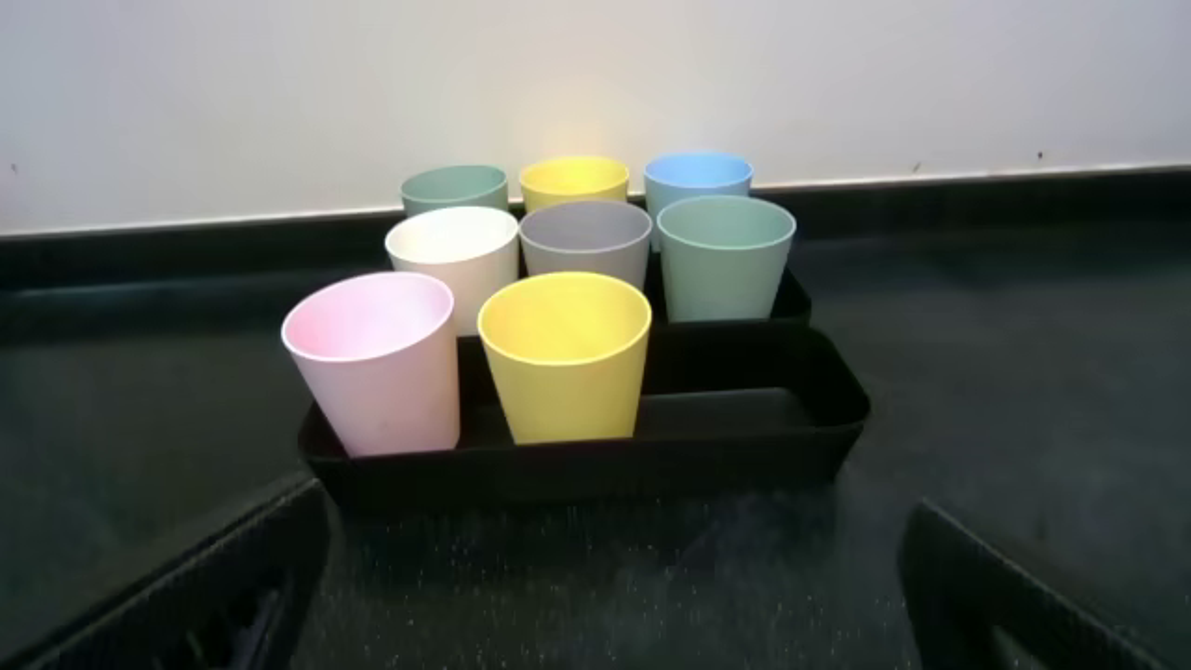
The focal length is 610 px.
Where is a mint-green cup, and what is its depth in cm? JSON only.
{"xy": [726, 231], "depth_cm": 36.4}
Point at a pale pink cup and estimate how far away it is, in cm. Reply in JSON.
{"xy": [369, 328], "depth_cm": 30.4}
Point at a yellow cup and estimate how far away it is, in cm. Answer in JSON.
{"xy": [564, 319], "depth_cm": 29.8}
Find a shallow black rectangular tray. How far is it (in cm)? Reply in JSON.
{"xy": [754, 401], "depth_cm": 34.4}
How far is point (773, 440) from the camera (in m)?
0.263
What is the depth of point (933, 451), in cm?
30.6
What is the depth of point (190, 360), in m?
0.417
